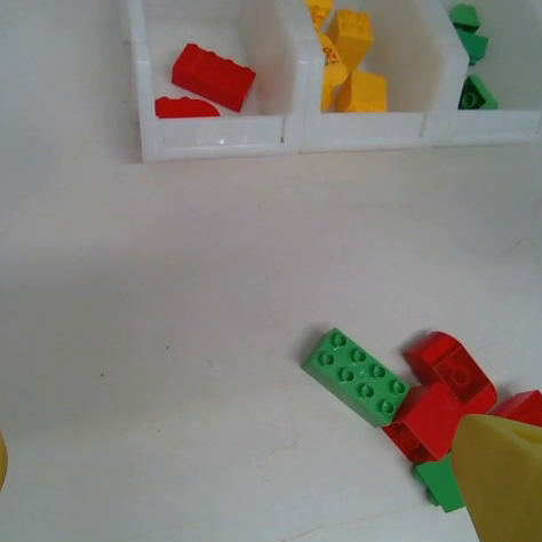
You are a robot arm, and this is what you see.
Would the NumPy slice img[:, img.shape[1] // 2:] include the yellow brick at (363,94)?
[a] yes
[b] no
[a] yes
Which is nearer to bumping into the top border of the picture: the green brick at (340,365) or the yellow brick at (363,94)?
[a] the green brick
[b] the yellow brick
[b] the yellow brick
